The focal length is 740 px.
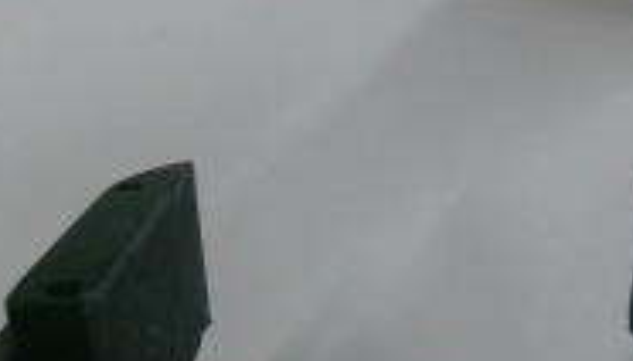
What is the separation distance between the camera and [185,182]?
0.101 meters

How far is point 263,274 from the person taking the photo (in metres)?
0.144

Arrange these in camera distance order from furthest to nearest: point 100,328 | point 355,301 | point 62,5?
point 62,5 > point 355,301 > point 100,328

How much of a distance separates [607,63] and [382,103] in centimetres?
5.5

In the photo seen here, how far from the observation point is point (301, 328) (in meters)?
0.138

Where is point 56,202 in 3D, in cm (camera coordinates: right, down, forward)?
(-5.3, 0.5, 15.6)

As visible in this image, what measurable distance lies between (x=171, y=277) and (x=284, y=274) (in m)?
0.053

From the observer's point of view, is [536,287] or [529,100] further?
[529,100]

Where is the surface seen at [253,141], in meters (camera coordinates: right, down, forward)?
(-0.013, -0.008, 0.163)

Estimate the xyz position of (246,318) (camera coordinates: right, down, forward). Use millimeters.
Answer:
(-13, 26, 139)

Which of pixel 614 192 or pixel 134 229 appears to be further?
pixel 614 192

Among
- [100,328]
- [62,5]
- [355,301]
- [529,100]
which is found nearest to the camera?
[100,328]

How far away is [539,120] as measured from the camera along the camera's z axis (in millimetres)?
164

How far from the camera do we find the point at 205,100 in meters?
0.170

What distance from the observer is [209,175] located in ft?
0.519

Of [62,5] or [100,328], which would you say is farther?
[62,5]

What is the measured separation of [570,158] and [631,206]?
17 mm

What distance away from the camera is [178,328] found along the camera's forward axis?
95mm

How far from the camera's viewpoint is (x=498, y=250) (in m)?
0.145

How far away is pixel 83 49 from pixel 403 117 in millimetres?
77

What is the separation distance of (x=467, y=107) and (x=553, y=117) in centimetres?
1.9

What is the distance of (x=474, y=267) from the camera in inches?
5.65

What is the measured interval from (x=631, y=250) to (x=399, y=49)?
0.071 m
